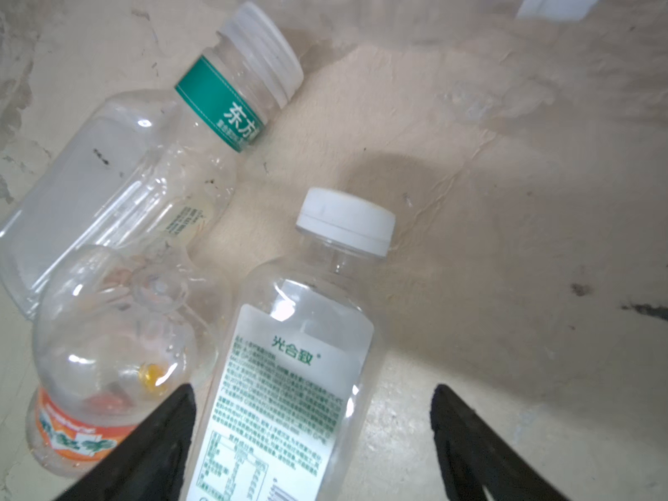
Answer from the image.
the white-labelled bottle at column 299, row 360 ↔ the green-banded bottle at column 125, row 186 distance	9.7 cm.
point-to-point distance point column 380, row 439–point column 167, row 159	15.8 cm.
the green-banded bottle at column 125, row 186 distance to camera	11.1 cm.
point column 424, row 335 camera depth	13.7 cm.
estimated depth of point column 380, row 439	14.2 cm.
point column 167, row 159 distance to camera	11.6 cm.
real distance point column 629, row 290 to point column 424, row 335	7.9 cm.
